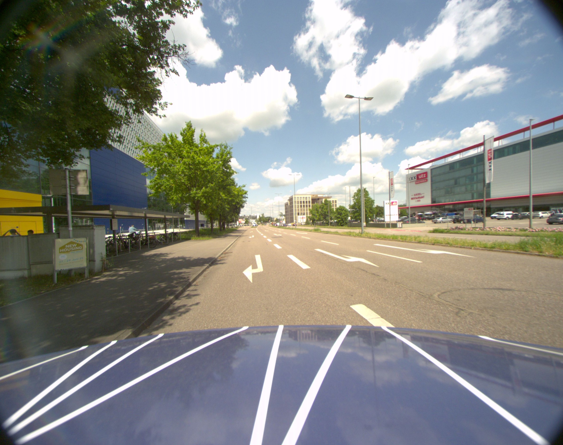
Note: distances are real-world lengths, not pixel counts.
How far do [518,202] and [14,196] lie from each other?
113 meters

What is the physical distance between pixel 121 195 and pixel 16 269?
3710cm

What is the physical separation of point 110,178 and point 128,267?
3486cm

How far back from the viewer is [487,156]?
76.9 ft

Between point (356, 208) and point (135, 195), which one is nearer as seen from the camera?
point (135, 195)

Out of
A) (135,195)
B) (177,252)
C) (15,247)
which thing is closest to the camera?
(15,247)

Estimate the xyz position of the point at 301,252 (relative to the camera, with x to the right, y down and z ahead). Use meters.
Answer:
(1.08, 1.63, 10.69)

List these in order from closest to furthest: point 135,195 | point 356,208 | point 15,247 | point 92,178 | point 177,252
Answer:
point 15,247 < point 177,252 < point 92,178 < point 135,195 < point 356,208

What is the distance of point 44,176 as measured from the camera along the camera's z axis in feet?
19.0

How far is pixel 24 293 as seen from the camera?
516cm

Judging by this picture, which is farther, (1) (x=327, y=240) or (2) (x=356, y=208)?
(2) (x=356, y=208)

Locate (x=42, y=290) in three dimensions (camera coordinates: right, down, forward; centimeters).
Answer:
(-639, 184, 534)

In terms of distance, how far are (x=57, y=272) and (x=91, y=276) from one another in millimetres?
1038

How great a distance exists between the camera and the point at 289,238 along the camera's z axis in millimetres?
20567

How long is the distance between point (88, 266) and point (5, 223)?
24004mm

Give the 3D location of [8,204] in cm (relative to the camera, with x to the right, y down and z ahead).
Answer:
(-2651, -172, 1949)

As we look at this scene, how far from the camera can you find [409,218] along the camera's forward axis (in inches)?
1718

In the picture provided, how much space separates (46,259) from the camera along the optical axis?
640 centimetres

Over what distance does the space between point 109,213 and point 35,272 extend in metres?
4.50

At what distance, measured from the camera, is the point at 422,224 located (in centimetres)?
3909

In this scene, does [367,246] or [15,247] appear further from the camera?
[367,246]

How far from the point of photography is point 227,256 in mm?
11370

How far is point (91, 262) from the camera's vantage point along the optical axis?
6613mm
